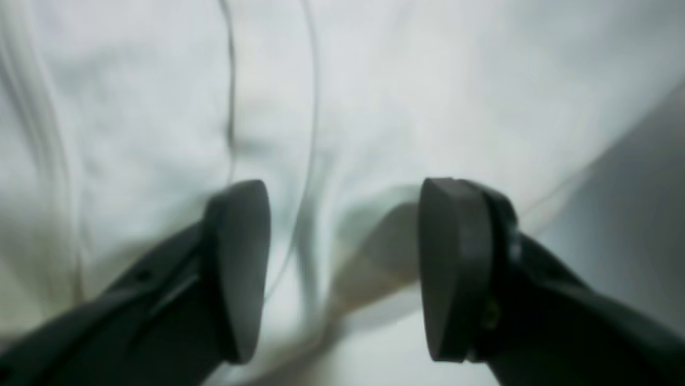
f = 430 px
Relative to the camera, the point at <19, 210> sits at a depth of 137 millimeters.
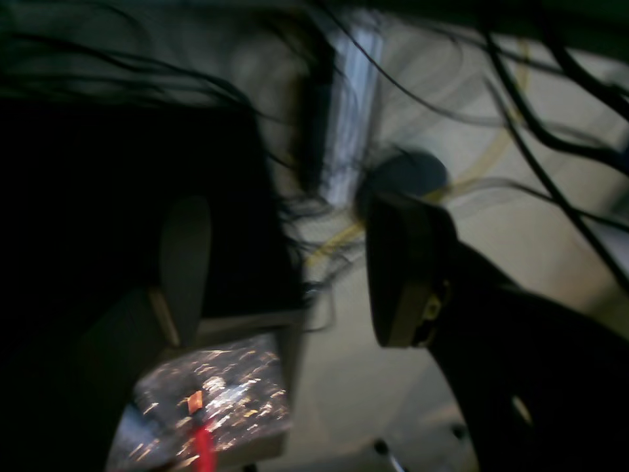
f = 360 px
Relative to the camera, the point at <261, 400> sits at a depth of 233 millimeters.
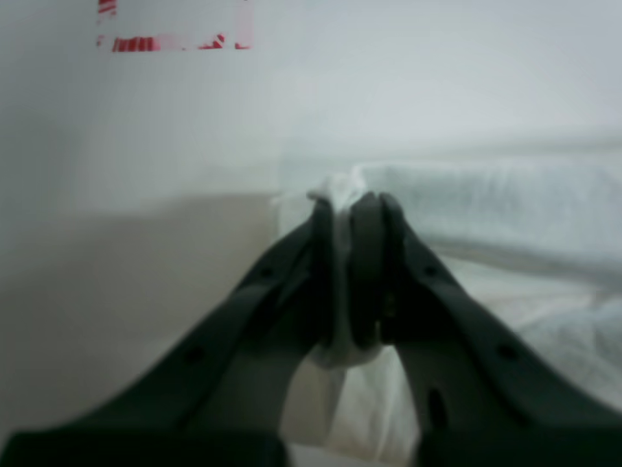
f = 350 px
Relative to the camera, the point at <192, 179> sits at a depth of 193 millimeters.
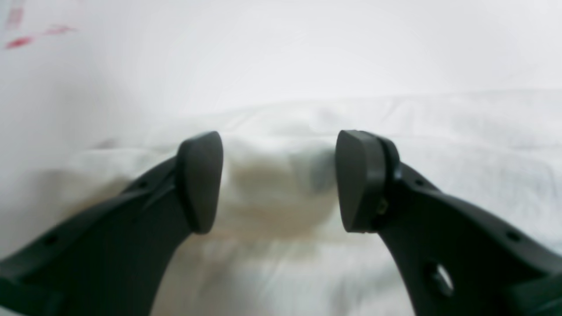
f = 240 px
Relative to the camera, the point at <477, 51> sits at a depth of 167 millimeters.
